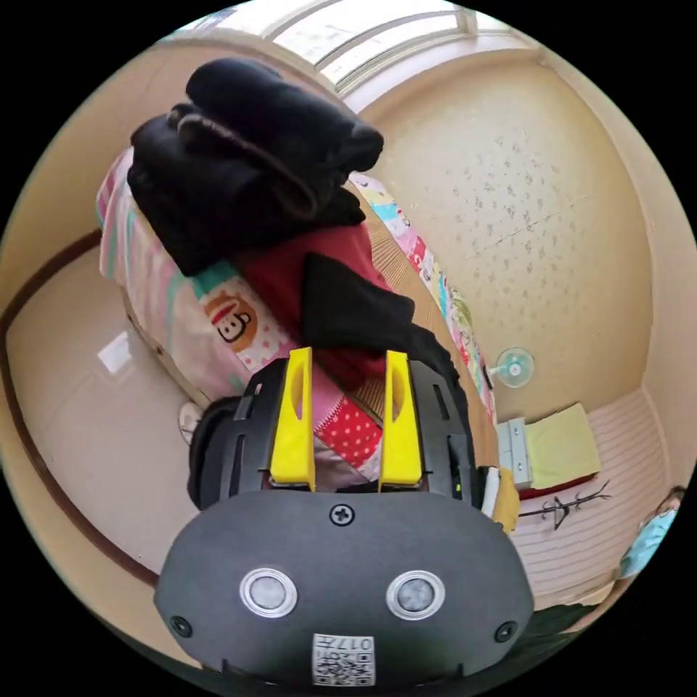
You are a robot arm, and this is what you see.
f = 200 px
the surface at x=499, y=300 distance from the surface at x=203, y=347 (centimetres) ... 259
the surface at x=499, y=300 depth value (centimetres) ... 192
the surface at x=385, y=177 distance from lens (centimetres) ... 160
